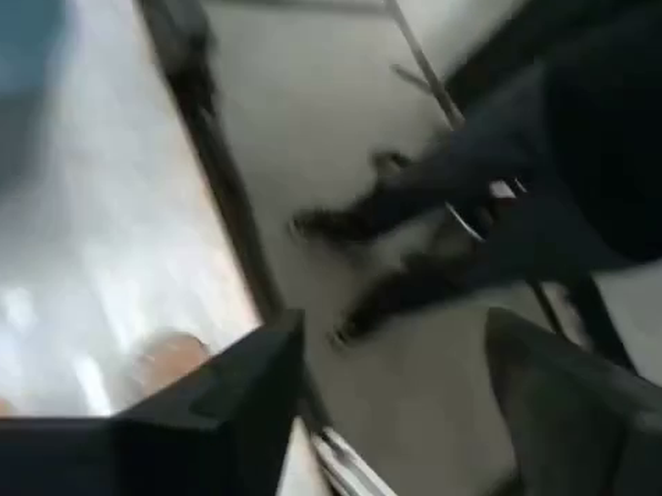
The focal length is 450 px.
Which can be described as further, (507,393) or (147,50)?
(147,50)

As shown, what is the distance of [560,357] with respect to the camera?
0.07 meters

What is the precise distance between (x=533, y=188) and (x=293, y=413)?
2.564 ft

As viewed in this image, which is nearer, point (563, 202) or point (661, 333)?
point (563, 202)

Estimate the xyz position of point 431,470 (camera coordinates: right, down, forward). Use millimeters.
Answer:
(295, 652, 1298)

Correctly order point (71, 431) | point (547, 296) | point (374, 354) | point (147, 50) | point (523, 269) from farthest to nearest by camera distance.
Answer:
point (547, 296)
point (374, 354)
point (523, 269)
point (147, 50)
point (71, 431)

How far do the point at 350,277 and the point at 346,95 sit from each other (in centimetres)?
76.5

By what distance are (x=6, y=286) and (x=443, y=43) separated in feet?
6.70

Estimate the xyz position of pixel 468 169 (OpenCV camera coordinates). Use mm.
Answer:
(274, -156, 882)

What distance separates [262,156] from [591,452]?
144.8 cm

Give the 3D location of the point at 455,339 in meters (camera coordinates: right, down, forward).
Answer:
(0.426, 0.313, 1.522)

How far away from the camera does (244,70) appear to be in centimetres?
155.7

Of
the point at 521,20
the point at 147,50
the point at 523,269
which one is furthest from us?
the point at 521,20

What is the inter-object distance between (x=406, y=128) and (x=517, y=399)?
1871mm

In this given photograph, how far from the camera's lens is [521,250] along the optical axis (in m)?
0.82

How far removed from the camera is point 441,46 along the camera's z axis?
1.97 meters

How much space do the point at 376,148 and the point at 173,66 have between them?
4.701 feet

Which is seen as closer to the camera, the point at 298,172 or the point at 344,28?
the point at 298,172

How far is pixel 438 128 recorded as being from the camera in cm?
197.1

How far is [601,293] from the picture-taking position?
1680 millimetres

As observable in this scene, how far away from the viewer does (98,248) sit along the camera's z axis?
11.55 inches

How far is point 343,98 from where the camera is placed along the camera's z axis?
1746 mm

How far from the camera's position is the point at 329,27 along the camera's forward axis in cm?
187.4
